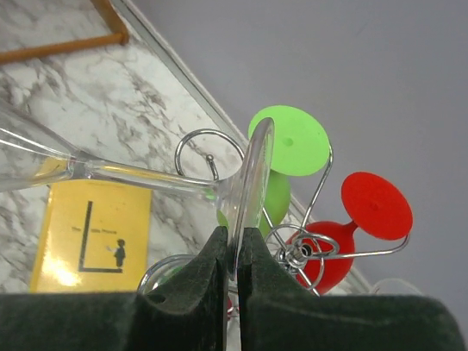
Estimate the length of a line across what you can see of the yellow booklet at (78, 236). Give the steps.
True size ≈ 14.7 cm
Edge pixels: (41, 234), (146, 242)
Apparent size = sqrt((146 - 41)^2 + (242 - 234)^2) = 105 px
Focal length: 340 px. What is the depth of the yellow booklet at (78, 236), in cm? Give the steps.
Distance from the camera = focal length * true size / apparent size = 340 * 14.7 / 105 = 47.6 cm
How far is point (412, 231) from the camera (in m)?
0.575
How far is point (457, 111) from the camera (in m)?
0.435
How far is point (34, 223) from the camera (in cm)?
49.1
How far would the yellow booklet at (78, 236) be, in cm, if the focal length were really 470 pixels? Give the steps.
Distance from the camera = focal length * true size / apparent size = 470 * 14.7 / 105 = 65.8 cm
